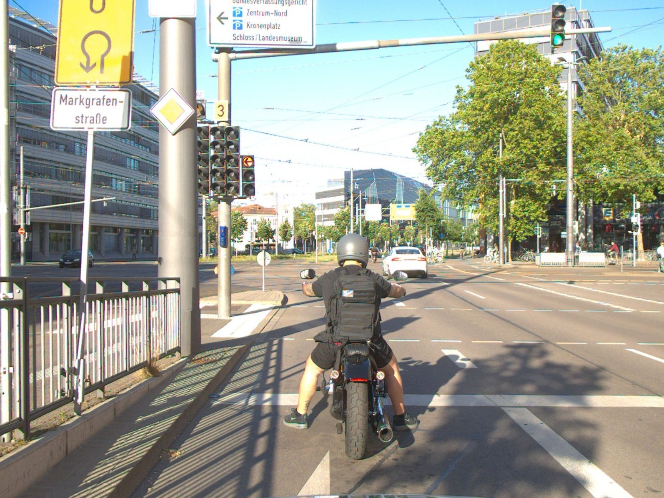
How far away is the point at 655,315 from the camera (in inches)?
618

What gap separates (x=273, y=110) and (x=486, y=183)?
4818 cm

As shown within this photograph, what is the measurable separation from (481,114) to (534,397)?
185 feet

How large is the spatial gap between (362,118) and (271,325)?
15145 mm

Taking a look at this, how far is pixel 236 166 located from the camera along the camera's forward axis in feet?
45.1

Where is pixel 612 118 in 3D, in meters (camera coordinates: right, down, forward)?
(27.46, -12.23, 65.31)

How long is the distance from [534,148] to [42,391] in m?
59.7

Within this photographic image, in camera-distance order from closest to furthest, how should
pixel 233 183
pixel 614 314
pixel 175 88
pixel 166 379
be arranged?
pixel 166 379 < pixel 175 88 < pixel 233 183 < pixel 614 314

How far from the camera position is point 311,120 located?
25808 mm

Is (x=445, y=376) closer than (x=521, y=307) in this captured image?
Yes

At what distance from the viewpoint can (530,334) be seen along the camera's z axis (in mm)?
11949

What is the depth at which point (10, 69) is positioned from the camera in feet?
13.5

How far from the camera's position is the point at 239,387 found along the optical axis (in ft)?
24.1

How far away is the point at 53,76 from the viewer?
526 centimetres

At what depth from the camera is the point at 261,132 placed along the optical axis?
30.5m

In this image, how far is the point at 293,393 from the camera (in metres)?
14.3

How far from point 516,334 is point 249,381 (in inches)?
241

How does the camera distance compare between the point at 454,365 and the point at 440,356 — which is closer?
the point at 454,365

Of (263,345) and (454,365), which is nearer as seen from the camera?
(454,365)

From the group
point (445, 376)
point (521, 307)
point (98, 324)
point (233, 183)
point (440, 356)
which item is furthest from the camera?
point (521, 307)

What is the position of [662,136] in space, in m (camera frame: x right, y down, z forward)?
(30.03, -9.76, 60.50)

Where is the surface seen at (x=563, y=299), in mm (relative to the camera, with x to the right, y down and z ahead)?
(6892, 1430, 19875)

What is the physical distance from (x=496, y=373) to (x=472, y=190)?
5830cm
